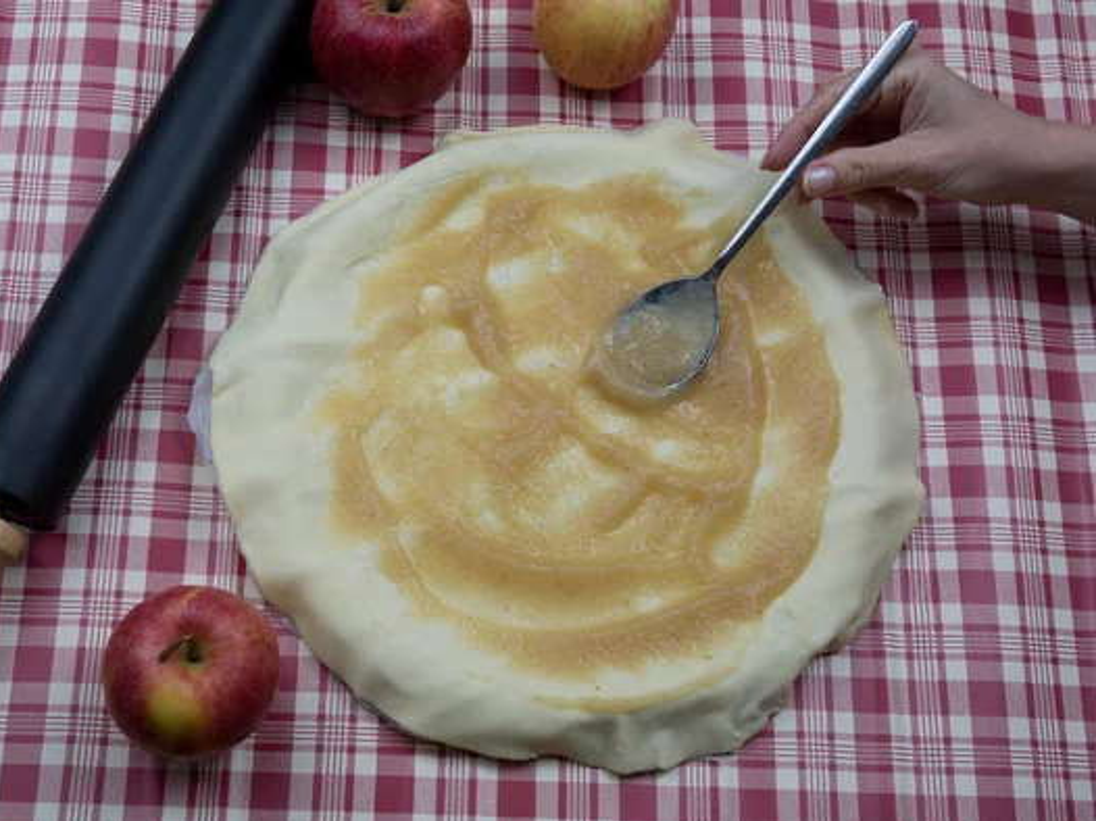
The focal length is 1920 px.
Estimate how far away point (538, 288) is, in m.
0.86
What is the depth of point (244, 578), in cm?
84.2
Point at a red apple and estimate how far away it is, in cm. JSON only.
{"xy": [190, 672], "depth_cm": 77.6}
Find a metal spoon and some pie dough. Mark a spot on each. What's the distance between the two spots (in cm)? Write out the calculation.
Metal spoon: pixel (696, 296), depth ≈ 85.5 cm
Pie dough: pixel (553, 471), depth ≈ 83.7 cm
Gap across the image ≈ 10.1 cm
Depth gap = 85.5 - 83.7 = 1.8 cm
Straight-line distance = √(gap across the image² + depth gap²) = √(10.1² + 1.8²) = 10.3 cm
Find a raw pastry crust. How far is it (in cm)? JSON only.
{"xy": [428, 647], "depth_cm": 81.0}
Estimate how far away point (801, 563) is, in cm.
83.0
